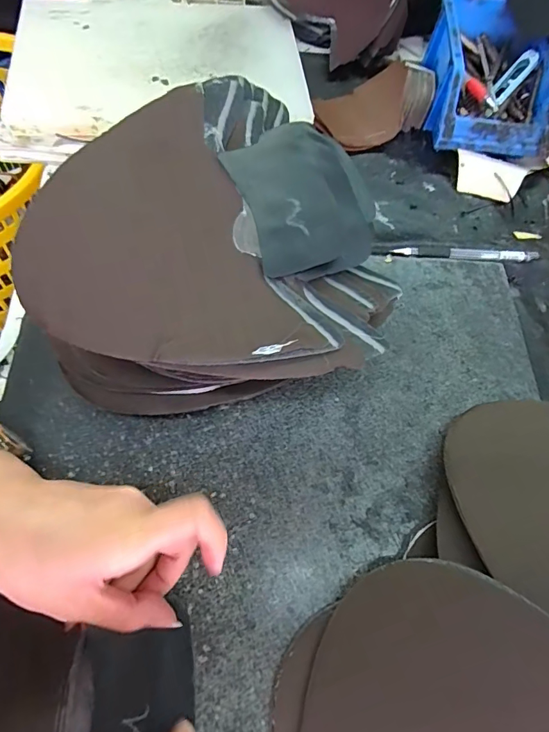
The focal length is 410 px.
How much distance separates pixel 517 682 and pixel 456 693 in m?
0.03

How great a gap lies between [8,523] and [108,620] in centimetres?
7.4

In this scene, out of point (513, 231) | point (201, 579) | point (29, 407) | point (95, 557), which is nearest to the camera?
point (95, 557)

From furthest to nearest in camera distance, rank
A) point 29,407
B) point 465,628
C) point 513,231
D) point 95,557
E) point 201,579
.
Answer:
point 513,231
point 29,407
point 201,579
point 465,628
point 95,557

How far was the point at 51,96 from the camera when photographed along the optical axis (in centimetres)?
39.4

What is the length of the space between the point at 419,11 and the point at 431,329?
407 millimetres

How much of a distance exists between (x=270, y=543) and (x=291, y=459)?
5.7 centimetres

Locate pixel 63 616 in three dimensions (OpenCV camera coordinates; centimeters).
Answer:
(-10.8, 12.8, 21.0)

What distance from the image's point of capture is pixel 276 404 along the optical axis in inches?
12.09

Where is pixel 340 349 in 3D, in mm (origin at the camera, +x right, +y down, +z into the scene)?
(37, -9, 232)

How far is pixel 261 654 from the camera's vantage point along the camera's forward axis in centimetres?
24.5

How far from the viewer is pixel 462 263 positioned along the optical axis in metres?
0.37

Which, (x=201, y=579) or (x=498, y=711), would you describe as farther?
(x=201, y=579)

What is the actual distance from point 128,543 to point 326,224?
210 mm

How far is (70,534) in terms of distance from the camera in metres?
0.20

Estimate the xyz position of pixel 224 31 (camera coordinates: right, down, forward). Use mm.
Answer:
(-54, -366, 452)

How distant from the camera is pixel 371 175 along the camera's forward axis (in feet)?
1.41

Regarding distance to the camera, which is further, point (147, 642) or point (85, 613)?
point (147, 642)

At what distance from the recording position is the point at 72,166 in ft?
0.86

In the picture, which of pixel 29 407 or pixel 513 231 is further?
pixel 513 231

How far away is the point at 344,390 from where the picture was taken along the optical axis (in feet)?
1.04

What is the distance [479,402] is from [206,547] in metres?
0.23

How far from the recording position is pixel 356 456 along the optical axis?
0.30 metres
